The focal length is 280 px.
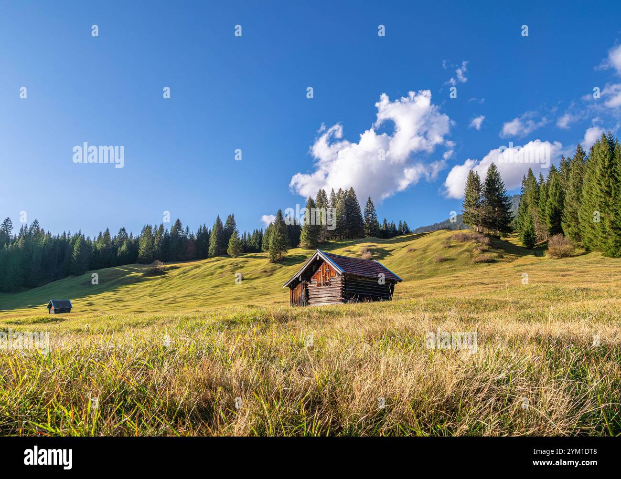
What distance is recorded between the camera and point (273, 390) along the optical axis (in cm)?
242

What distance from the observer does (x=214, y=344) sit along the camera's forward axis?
3824 millimetres

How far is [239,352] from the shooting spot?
3.57 m

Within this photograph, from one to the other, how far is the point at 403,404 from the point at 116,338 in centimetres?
402

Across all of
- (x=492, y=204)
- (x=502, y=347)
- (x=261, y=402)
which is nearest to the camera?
(x=261, y=402)

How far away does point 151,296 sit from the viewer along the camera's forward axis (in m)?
64.3

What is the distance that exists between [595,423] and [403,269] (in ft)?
199

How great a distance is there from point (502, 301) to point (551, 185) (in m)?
81.8

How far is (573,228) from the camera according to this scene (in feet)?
197

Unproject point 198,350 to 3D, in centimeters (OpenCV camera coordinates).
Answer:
(-139, 139, 354)

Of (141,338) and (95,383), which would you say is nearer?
(95,383)

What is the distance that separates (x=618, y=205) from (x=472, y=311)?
192 feet

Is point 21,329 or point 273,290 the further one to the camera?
point 273,290

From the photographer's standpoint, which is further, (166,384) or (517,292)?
(517,292)

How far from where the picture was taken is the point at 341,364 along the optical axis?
2.98m

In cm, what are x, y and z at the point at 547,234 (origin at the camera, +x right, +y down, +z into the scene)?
(5960, -114, 7131)

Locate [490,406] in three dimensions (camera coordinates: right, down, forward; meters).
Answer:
(1.52, 1.41, 2.39)

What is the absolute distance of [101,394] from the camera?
2293mm

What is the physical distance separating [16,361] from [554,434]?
4.97 m

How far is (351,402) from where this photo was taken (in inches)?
85.5

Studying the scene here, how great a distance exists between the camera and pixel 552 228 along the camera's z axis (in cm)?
7050

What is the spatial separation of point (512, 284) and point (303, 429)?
125 ft

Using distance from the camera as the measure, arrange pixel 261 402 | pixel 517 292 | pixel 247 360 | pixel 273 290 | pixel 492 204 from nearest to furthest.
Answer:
pixel 261 402 < pixel 247 360 < pixel 517 292 < pixel 273 290 < pixel 492 204
